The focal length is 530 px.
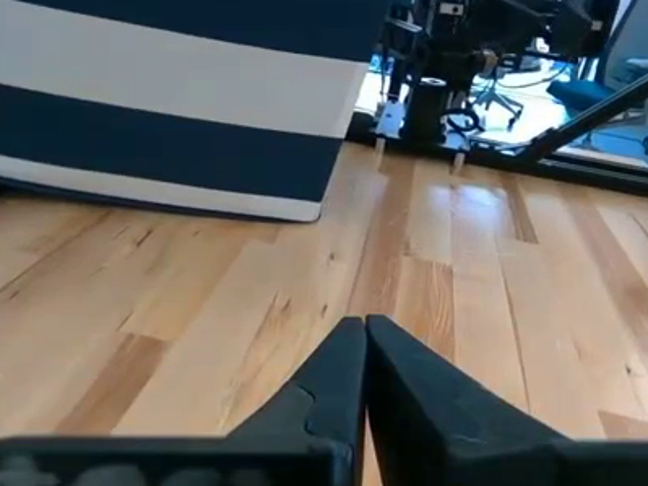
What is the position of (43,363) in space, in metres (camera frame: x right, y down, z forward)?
(-0.162, 0.069, 0.300)

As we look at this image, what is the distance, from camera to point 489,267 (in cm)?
47.2

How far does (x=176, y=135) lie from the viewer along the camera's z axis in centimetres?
42.9

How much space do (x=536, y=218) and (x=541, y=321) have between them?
21.0cm

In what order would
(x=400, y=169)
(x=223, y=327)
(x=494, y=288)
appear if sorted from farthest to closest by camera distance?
1. (x=400, y=169)
2. (x=494, y=288)
3. (x=223, y=327)

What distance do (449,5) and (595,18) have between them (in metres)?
0.14

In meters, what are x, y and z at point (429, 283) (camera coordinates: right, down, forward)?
(0.087, 0.033, 0.433)

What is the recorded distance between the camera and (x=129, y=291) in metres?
0.37

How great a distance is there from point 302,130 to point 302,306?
0.14 m

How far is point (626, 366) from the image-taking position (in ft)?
1.21

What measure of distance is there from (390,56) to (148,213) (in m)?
0.41

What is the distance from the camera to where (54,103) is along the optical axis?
412 mm

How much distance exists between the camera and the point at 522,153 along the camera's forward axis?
2.330 ft

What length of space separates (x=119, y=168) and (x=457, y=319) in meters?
0.30

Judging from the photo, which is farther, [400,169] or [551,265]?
[400,169]

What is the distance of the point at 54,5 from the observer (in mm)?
369

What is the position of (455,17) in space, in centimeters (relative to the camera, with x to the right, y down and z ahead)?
(13.4, -23.0, 53.7)

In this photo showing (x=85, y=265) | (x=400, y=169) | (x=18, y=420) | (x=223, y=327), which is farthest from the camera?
(x=400, y=169)

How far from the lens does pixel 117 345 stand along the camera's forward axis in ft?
1.06

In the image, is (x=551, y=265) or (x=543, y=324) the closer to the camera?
(x=543, y=324)

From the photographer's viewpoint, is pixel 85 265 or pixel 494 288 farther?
pixel 494 288

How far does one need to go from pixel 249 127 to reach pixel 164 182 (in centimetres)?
9.2

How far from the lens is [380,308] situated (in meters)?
0.40
